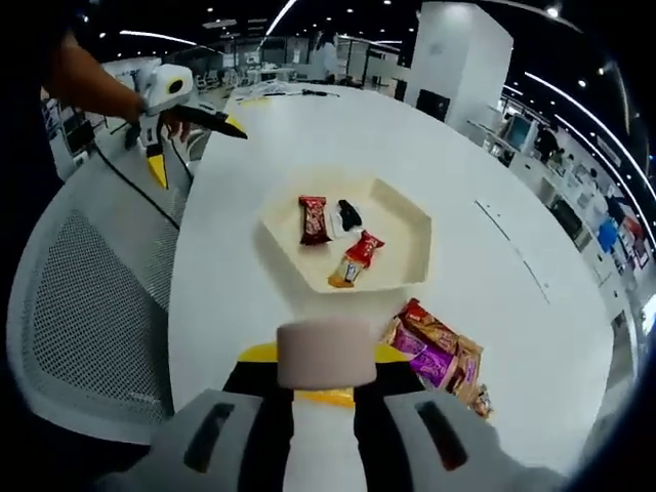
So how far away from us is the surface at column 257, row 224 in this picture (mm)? 278 millimeters.
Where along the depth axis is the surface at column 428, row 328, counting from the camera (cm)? 19.2 centimeters.
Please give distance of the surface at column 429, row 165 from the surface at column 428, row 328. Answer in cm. 44.7 centimeters.
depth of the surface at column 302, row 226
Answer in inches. 10.9 inches.
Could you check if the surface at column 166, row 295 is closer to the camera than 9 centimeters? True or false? False.
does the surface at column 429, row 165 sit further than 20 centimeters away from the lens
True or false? True.
